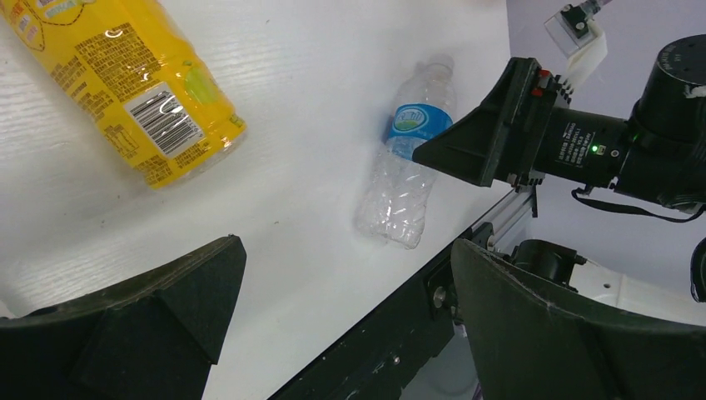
What's the depth to the yellow bottle seen at <133, 92>?
The camera is 17.2 cm from the yellow bottle seen at <133, 92>.
